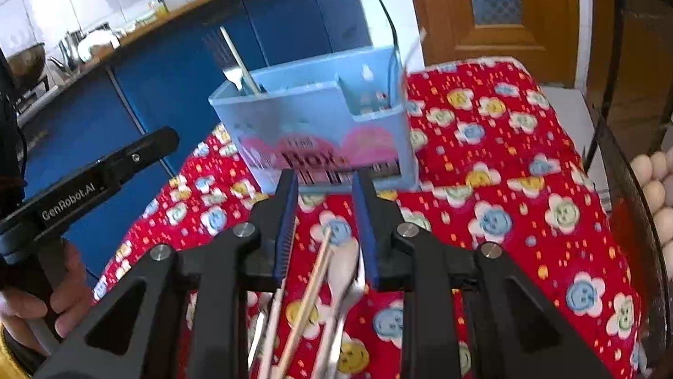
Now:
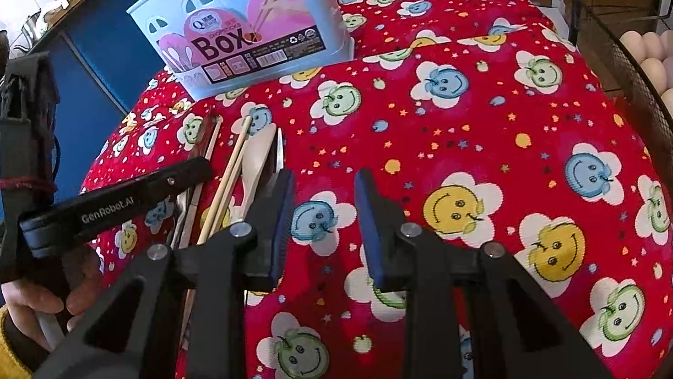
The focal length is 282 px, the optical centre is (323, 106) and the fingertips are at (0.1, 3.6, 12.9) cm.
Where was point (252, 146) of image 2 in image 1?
[336, 257]
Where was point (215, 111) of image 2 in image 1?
[292, 213]
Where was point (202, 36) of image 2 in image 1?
[292, 150]
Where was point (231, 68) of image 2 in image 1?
[312, 177]
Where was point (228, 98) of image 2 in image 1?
[305, 202]
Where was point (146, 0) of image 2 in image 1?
[237, 102]
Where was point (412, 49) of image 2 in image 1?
[472, 188]
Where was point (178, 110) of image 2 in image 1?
[242, 194]
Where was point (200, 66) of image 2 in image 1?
[280, 169]
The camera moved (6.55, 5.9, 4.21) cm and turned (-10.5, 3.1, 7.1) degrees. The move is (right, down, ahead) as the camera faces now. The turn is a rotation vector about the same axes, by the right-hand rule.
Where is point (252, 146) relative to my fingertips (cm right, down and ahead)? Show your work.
Same point in image 1: (336, 257)
Lens distortion: too large to triangulate
Depth: about 20.1 cm
Right of the camera: about -5.2 cm
Down from the camera: about 3.0 cm
Offset = (right, down, depth) - fingertips = (-5.2, 3.0, 20.1) - (0.1, 3.6, 12.9) = (-5.3, -0.6, 7.2) cm
Would the fingertips close on that exact spot? no
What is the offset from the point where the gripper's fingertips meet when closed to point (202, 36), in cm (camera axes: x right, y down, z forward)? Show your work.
Same point in image 1: (292, 150)
Lens distortion: too large to triangulate
Depth: about 22.5 cm
Right of the camera: about -10.6 cm
Down from the camera: about -6.1 cm
Offset = (right, down, depth) - fingertips = (-10.6, -6.1, 22.5) - (0.1, 3.6, 12.9) = (-10.7, -9.7, 9.6) cm
Would the fingertips close on that exact spot? no
